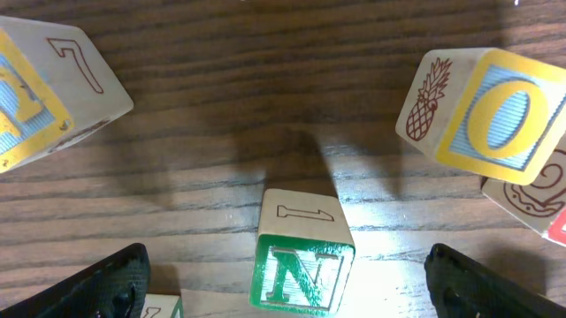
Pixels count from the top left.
Cropping steadily from the left border, which object starts losing pixels first: the wooden cube at x=482, y=117 or the J-marked block at x=64, y=96?
=> The J-marked block.
A vertical line sweeps across the photo from right to left. Which does it reach last, the wooden cube at x=482, y=117 or the J-marked block at x=64, y=96?
=> The J-marked block.
